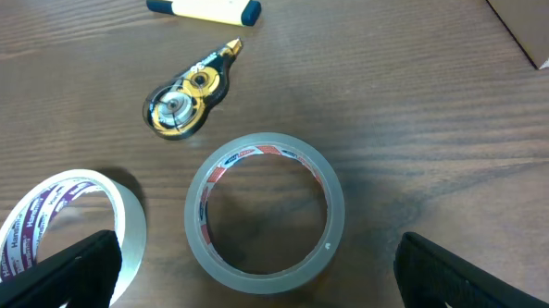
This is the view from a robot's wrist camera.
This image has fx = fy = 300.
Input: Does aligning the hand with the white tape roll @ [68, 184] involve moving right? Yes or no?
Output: no
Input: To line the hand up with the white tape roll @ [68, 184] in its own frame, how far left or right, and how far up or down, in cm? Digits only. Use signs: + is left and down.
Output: 12.6, 4.3
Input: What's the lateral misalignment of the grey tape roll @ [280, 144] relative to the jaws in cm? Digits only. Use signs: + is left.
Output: -1.7
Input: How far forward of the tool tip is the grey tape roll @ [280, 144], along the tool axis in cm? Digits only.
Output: 9.9
